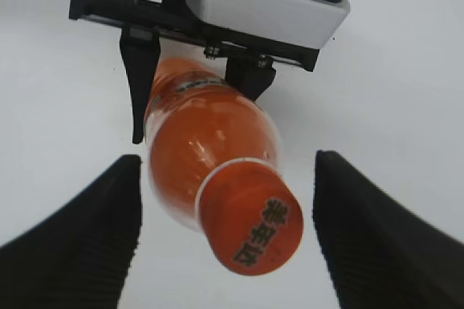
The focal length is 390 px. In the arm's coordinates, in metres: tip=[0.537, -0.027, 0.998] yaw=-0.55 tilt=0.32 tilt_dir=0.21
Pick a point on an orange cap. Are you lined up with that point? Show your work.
Orange cap: at (254, 229)
Spot straight below the gripper: (230, 184)
Gap right in the picture: about 0.004 m
Gap up in the picture: about -0.010 m
Picture right, in the arm's axes = (cos(yaw), sin(yaw)) = (cos(-0.55), sin(-0.55)) = (0.853, -0.523)
Picture up, in the arm's axes = (-sin(yaw), cos(yaw)) = (0.523, 0.853)
Move = gap right * picture right + gap up * picture up = 0.004 * (0.853, -0.523) + (-0.010) * (0.523, 0.853) = (-0.002, -0.011) m
Target = tip + move = (0.537, -0.027) + (-0.002, -0.011) = (0.535, -0.038) m
Length of the move = sqrt((-0.002)^2 + (-0.011)^2) = 0.011 m
Lined up (within 0.02 m)? 0.011 < 0.02, so yes
